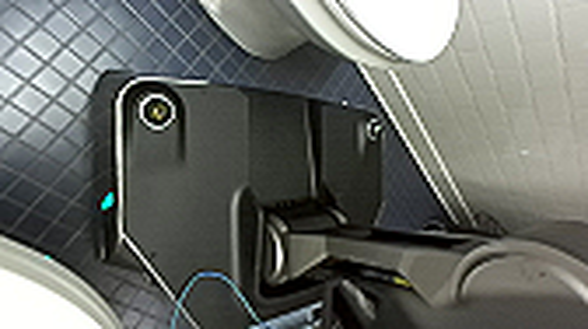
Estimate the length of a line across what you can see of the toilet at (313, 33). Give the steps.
Physical size ≈ 53.3 cm
Endpoints: (229, 33), (449, 33)
Size in the image = 449 - 229 = 220 px
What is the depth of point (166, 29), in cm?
74.9
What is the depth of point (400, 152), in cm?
138.5
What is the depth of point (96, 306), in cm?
35.5
